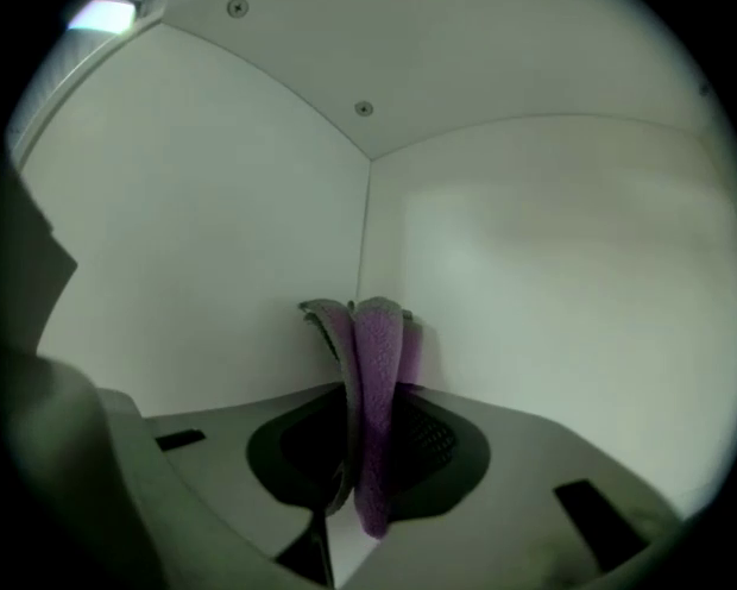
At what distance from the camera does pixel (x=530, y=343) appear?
86 mm
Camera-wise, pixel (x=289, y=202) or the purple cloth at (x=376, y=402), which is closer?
the purple cloth at (x=376, y=402)
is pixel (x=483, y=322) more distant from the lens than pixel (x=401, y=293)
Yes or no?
no
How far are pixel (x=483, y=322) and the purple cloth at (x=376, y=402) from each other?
83 mm
